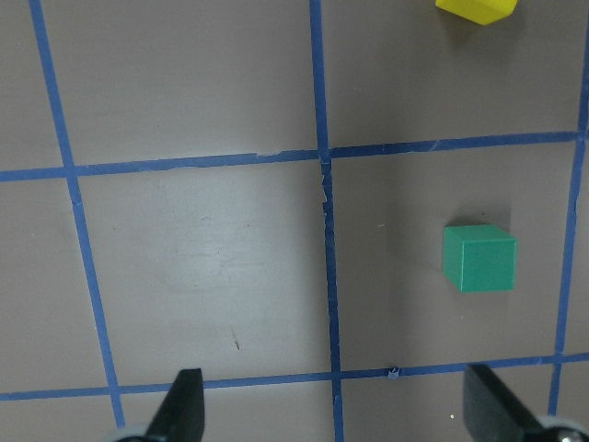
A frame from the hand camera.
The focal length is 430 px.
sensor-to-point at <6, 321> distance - 439 mm.
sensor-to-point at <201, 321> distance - 442 mm.
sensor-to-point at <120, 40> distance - 372 mm.
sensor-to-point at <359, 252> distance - 425 mm.
